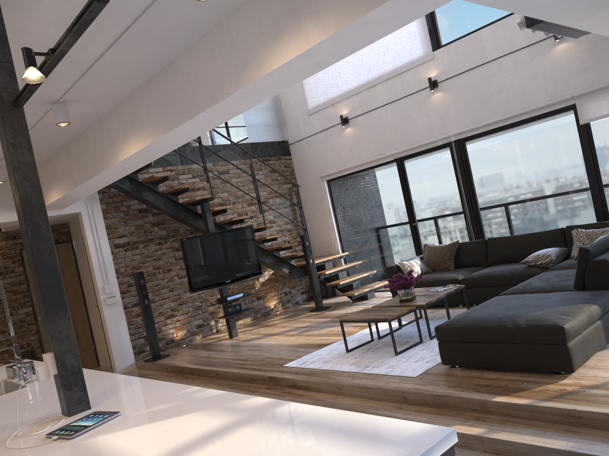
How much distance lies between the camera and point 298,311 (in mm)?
8584

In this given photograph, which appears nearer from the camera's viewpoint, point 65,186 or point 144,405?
point 144,405

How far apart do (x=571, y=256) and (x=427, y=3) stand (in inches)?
162

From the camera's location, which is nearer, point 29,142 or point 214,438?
point 214,438

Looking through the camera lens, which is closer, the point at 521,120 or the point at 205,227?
the point at 521,120

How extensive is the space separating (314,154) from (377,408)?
6045mm

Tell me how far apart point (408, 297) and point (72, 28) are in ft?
13.7

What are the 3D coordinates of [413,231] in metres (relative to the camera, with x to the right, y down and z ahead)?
(1.66, -0.06, 8.06)

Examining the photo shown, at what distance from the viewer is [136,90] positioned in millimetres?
4190

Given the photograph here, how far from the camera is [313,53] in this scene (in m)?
2.86

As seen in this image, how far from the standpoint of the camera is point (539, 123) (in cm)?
646

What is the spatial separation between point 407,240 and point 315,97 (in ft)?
9.60

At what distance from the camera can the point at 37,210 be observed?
236 cm

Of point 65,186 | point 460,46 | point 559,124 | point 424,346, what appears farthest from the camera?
point 460,46

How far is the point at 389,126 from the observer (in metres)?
7.98

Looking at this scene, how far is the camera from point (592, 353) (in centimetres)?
358

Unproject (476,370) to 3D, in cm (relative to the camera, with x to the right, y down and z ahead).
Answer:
(127, 100, 391)

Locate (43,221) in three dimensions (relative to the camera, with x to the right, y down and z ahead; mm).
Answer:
(-1177, -65, 2374)

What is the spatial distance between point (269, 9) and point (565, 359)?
111 inches

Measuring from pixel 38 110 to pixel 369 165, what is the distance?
5248 mm

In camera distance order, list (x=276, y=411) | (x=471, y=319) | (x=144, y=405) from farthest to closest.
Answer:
(x=471, y=319) → (x=144, y=405) → (x=276, y=411)

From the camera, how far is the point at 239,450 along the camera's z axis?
1.55 metres

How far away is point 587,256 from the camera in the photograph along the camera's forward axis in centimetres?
416
